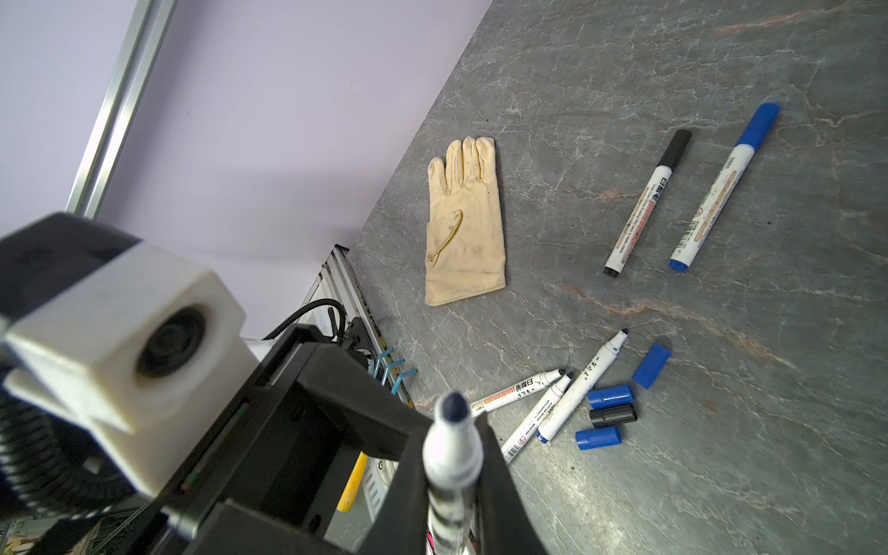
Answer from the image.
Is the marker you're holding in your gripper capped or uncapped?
Uncapped, with its tip exposed
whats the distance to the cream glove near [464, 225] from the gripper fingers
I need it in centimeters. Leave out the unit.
37
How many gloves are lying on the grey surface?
There is one glove on the surface.
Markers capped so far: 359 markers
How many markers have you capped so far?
I have capped 359 markers so far.
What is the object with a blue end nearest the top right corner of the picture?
It is a white marker pen with a blue cap.
